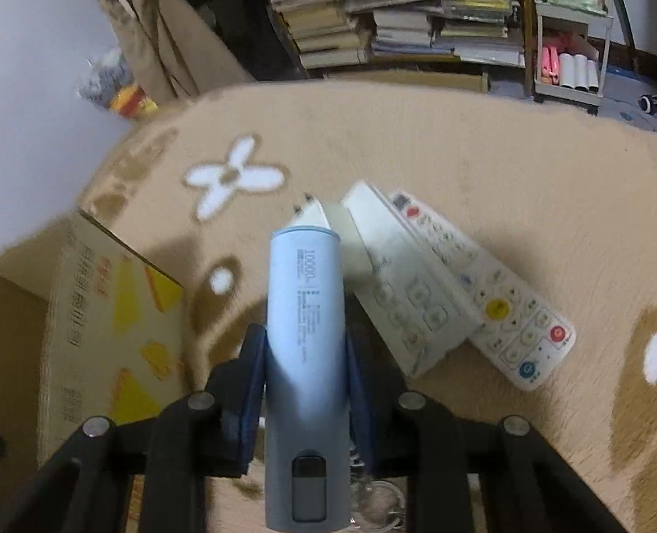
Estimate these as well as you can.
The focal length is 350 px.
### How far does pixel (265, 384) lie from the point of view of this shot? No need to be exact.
0.11 meters

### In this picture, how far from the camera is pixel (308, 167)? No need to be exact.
0.27 meters

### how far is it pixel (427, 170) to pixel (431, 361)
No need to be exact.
0.14 meters

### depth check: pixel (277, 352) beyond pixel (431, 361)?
No

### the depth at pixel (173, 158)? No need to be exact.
0.34 meters

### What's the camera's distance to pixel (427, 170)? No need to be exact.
0.24 meters

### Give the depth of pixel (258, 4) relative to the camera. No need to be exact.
0.83 meters

